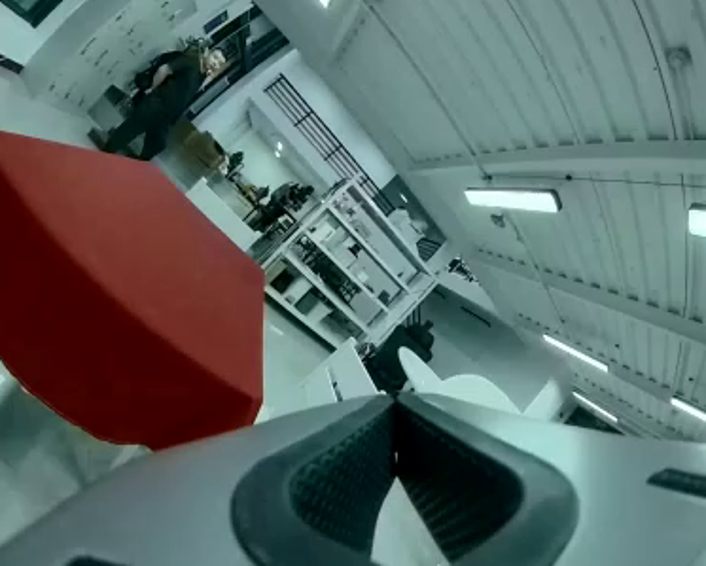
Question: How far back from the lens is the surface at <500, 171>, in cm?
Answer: 230.8

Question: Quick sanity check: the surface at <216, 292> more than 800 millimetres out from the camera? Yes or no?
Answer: No

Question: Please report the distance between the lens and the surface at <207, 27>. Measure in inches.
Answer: 121.8

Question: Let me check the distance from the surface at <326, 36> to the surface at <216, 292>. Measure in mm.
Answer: 3680

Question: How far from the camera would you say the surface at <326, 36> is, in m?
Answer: 2.758

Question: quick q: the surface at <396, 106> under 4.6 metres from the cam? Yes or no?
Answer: Yes

